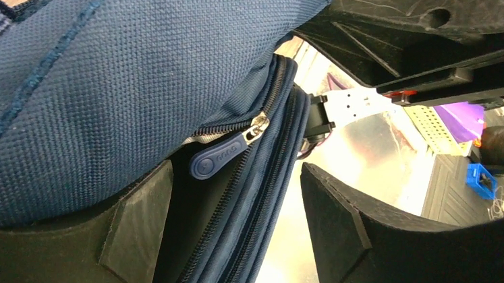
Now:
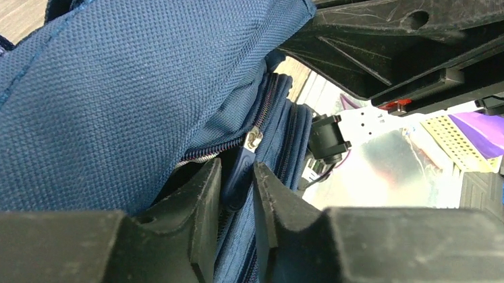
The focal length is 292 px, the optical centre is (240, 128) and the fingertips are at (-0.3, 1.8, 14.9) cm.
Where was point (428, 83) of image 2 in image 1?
[436, 79]
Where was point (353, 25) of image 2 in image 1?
[371, 15]
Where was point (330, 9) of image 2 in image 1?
out of view
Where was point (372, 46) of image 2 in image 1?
[385, 36]
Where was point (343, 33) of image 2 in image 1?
[358, 22]
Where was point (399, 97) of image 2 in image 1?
[405, 88]
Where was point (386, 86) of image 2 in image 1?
[394, 77]
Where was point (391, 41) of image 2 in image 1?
[406, 34]
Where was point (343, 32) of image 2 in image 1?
[359, 21]
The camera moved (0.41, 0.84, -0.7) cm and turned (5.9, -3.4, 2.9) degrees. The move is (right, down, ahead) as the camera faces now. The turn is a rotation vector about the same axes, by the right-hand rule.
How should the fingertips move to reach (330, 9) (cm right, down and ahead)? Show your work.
Match in image 1: out of view, so can't triangulate
Depth by eye ≈ 14.0 cm
Right of the camera = (x - centre x) × depth / focal length = (330 - 240) × 14.0 / 292 = 4.3 cm
Down from the camera = (y - centre y) × depth / focal length = (9 - 128) × 14.0 / 292 = -5.7 cm
Offset = (right, down, depth) - fingertips = (4.3, -5.7, 14.0) - (-0.3, 1.8, 14.9) = (4.6, -7.5, -0.9) cm
If I closed now, would that point be between the fingertips? no
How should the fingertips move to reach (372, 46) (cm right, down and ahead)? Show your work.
Match in image 1: (385, 36)
Lens distortion: too large to triangulate
Depth by eye ≈ 14.7 cm
Right of the camera = (x - centre x) × depth / focal length = (372 - 240) × 14.7 / 292 = 6.6 cm
Down from the camera = (y - centre y) × depth / focal length = (46 - 128) × 14.7 / 292 = -4.1 cm
Offset = (right, down, depth) - fingertips = (6.6, -4.1, 14.7) - (-0.3, 1.8, 14.9) = (6.9, -5.9, -0.2) cm
If I closed now, would that point be between the fingertips? no
